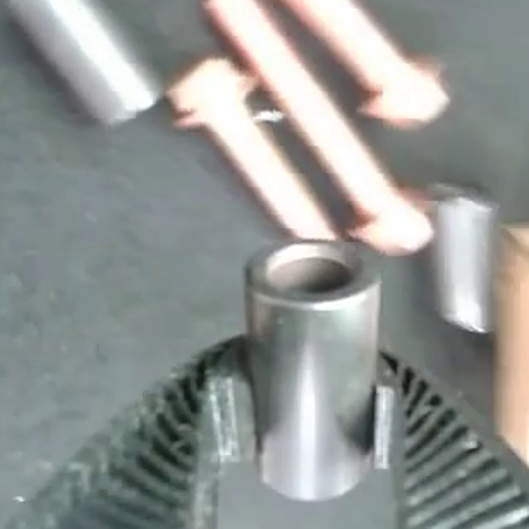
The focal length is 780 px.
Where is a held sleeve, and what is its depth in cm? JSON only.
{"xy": [315, 342], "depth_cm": 10.9}
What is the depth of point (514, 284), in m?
0.217
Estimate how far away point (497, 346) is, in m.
0.237
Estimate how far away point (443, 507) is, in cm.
9.4
